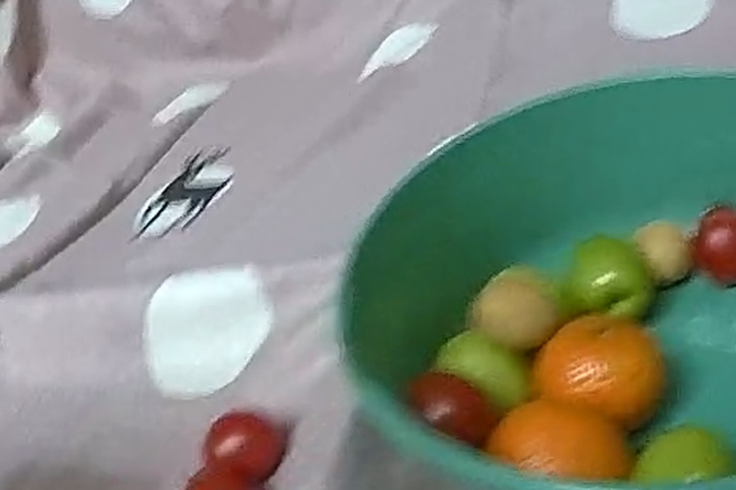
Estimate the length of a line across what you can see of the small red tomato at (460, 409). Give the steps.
Real size ≈ 2.9 cm
Edges: (409, 384), (493, 426)
Size in pixels = √((493 - 409)² + (426 - 384)²) = 94 px
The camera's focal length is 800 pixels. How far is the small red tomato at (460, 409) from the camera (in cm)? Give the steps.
Depth = focal length × real size / size in pixels = 800 × 2.9 / 94 = 24.7 cm
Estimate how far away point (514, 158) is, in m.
0.310
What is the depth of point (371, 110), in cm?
51.6
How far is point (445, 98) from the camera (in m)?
0.497
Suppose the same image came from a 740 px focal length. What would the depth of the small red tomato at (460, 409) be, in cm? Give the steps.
Depth = focal length × real size / size in pixels = 740 × 2.9 / 94 = 22.8 cm
